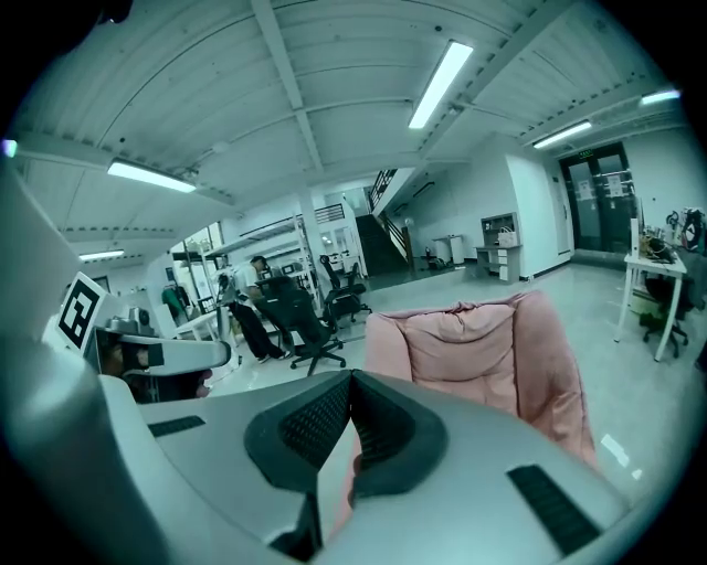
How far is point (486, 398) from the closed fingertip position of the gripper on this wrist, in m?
0.58

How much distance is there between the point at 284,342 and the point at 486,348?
1.53m

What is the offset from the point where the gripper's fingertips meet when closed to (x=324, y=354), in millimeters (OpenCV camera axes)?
(-302, 660, 1615)

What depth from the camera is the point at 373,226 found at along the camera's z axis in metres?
4.67

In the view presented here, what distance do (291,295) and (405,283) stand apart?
2594 millimetres

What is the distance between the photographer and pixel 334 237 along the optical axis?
4364mm

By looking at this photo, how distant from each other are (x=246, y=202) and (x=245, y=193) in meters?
0.18

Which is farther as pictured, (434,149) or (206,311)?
(206,311)

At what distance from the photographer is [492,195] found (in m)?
2.43

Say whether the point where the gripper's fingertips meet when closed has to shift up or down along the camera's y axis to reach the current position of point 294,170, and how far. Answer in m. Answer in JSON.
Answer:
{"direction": "up", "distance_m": 2.130}

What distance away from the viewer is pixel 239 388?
1469 mm

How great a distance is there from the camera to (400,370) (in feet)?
1.48

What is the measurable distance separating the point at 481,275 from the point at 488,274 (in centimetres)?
17.4

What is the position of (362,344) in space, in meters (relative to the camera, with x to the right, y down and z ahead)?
(0.122, 0.678, 1.960)

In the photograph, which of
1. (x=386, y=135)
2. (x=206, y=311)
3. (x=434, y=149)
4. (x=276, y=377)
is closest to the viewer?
(x=276, y=377)

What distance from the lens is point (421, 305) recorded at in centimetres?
268.5

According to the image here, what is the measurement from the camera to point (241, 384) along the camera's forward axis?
1.55m

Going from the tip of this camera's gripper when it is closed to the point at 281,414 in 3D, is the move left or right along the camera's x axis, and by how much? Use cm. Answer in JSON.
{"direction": "left", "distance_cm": 2.1}

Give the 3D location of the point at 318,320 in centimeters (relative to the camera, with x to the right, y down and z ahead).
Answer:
(-29.7, 27.6, 142.3)

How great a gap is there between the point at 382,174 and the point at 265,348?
5043 millimetres

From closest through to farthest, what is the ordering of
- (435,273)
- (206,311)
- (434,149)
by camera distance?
(434,149), (435,273), (206,311)

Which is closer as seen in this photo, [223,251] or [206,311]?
[223,251]

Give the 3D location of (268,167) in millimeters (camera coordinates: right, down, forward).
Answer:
(-1327, -1936, 2130)

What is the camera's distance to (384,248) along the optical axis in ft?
15.32

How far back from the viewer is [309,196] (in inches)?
106.23

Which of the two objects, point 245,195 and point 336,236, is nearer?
point 245,195

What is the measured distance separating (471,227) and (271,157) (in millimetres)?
4147
